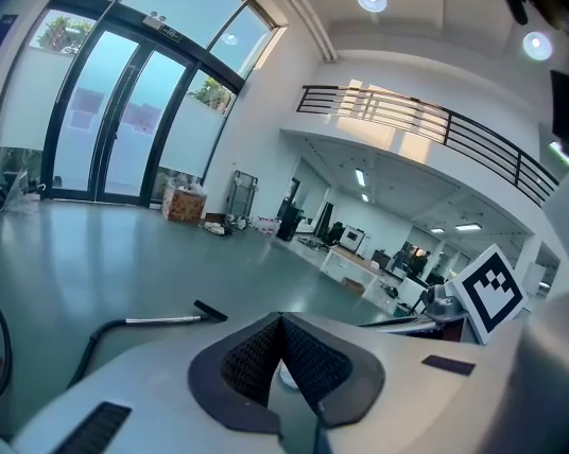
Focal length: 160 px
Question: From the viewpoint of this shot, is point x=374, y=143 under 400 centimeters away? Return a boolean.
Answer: true

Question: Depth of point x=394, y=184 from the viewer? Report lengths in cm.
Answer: 396.2 centimeters

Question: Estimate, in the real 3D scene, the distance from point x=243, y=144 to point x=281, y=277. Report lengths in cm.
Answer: 255.3 centimeters

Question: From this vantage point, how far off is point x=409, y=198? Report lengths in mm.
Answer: 4301 millimeters

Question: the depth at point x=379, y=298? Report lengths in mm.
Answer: 3368 millimeters

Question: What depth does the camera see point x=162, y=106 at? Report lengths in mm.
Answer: 1661 millimeters

